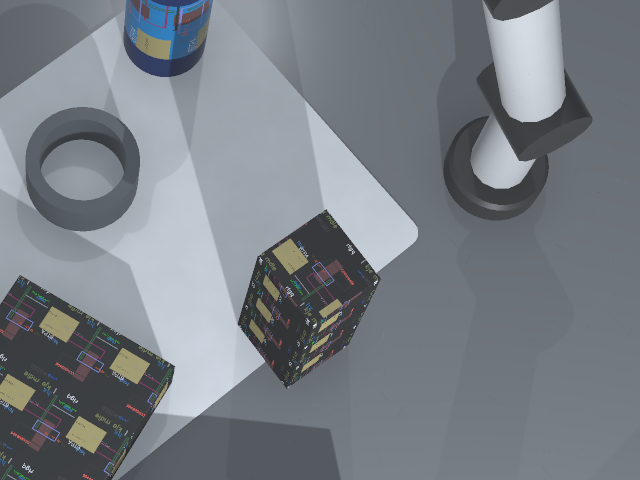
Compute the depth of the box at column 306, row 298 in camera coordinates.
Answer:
about 1.62 metres
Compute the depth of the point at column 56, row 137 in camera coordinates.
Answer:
about 1.82 metres
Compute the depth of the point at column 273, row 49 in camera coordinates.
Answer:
about 1.90 metres
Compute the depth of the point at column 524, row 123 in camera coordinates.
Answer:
about 1.69 metres
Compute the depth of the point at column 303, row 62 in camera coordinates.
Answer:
about 1.90 metres
